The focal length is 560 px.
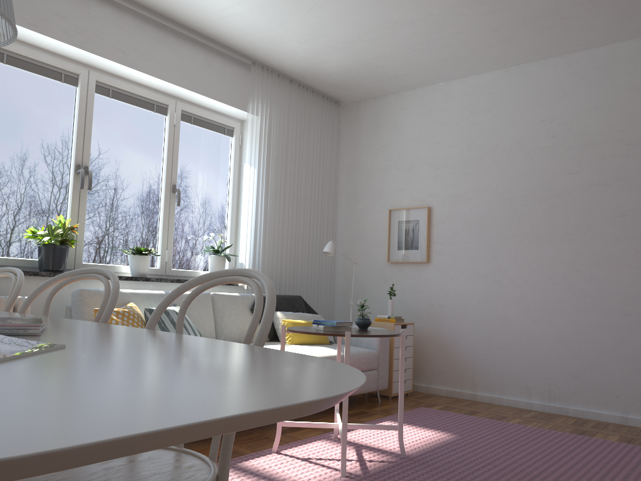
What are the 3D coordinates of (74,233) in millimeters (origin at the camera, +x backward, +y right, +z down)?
(-3912, -1736, -115)

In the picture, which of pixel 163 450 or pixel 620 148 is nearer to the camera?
pixel 163 450

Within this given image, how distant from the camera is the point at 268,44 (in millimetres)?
4610

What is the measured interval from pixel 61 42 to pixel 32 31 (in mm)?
185

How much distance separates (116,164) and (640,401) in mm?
4248

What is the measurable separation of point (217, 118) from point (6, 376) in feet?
15.2

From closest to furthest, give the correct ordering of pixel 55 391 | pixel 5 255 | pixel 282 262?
pixel 55 391 < pixel 5 255 < pixel 282 262

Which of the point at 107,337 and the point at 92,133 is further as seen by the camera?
the point at 92,133

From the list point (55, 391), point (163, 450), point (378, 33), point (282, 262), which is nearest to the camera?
point (55, 391)

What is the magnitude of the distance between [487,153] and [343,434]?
10.4ft

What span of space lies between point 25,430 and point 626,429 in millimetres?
4390

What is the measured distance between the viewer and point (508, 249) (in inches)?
186

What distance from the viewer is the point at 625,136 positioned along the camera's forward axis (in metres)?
4.23

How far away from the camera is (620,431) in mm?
3828

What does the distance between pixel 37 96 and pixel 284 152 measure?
2130mm

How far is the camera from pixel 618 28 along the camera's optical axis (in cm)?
410

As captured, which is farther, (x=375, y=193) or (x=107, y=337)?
(x=375, y=193)

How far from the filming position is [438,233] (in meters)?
5.16

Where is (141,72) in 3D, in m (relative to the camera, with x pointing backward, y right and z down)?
(-4.12, -1.33, -1.31)

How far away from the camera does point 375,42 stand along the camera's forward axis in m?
4.48

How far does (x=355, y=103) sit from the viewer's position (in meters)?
5.90

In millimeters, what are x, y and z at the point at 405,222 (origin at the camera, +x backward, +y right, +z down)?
(-5333, 821, -265)

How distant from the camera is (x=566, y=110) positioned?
4.53 metres
